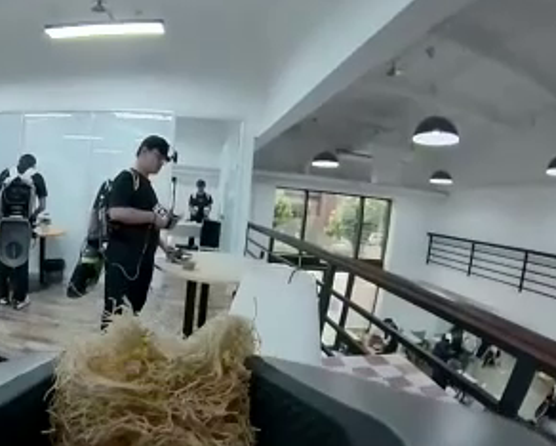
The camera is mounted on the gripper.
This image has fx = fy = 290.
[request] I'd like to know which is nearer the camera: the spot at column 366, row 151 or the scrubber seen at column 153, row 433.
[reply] The scrubber seen at column 153, row 433
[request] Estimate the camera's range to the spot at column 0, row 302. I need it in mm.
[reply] 1952 millimeters
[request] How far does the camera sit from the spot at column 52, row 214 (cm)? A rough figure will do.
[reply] 305 centimeters
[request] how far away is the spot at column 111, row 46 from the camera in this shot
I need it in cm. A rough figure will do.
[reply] 290 centimeters
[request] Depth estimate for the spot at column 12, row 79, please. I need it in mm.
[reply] 2561 millimeters
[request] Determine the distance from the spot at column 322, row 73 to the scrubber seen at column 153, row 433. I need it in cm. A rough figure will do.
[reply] 226 centimeters
